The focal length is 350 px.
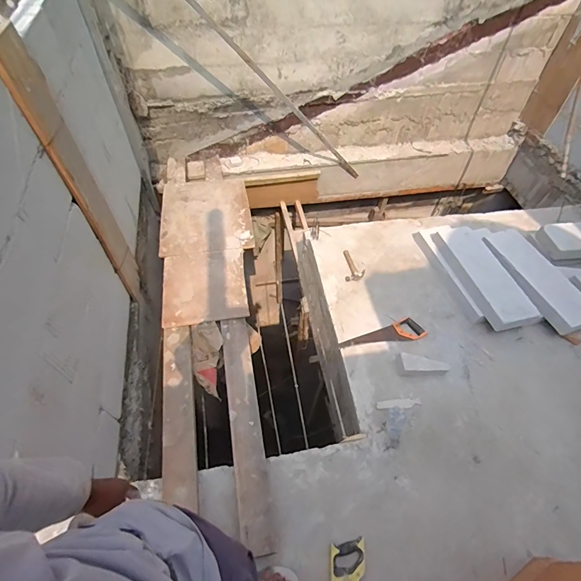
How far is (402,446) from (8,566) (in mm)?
1396

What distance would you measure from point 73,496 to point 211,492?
90.3 cm

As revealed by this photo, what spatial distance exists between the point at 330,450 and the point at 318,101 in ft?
7.249

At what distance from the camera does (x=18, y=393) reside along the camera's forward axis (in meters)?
0.784

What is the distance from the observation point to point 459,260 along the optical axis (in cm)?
178.2

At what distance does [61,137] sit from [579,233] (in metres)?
2.375

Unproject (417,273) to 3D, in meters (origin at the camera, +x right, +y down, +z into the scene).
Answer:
(0.685, -0.093, 1.910)

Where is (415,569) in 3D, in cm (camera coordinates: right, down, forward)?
(41.3, 92.2, 117.0)

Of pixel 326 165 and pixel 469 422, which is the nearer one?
pixel 469 422

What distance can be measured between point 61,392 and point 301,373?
1.999 m

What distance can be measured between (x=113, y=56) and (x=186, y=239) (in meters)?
1.094

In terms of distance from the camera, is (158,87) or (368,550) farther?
(158,87)

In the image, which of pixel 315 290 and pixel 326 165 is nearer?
pixel 315 290

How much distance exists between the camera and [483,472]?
4.390 feet

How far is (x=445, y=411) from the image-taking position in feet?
4.755

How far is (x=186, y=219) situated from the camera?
2.044 m

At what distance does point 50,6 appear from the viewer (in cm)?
128.1

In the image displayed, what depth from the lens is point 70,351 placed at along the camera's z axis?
106.6 cm

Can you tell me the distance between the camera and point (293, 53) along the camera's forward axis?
2.215m

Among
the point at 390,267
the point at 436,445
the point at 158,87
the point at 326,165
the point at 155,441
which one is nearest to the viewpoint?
the point at 436,445

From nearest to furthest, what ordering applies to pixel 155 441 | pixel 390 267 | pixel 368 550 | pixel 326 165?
pixel 368 550 < pixel 155 441 < pixel 390 267 < pixel 326 165

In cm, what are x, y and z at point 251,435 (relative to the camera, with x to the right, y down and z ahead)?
(-14.8, 54.8, 133.8)

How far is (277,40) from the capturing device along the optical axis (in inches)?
85.18
